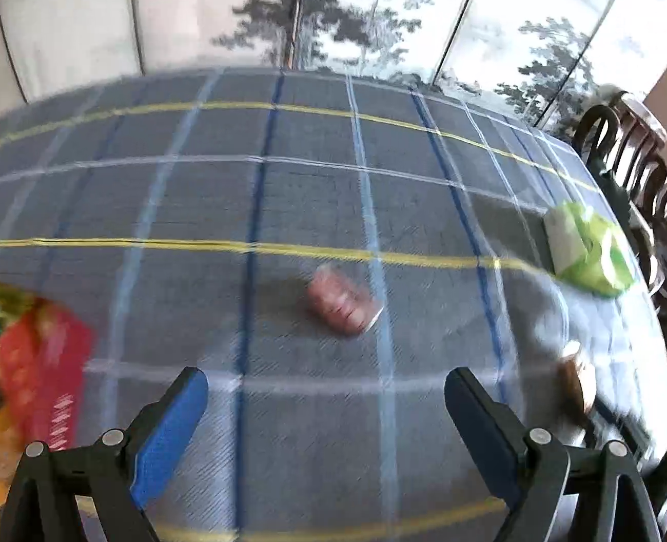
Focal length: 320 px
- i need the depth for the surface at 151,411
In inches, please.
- Approximately 3.0 in.
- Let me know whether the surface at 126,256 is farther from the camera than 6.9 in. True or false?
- true
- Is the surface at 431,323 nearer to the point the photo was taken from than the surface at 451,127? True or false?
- true
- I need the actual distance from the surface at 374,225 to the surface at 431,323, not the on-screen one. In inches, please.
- Roughly 4.1 in in a straight line.
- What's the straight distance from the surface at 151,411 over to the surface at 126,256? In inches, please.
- About 8.0 in, straight-line.
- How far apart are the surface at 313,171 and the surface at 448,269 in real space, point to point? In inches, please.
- Looks like 6.4 in.
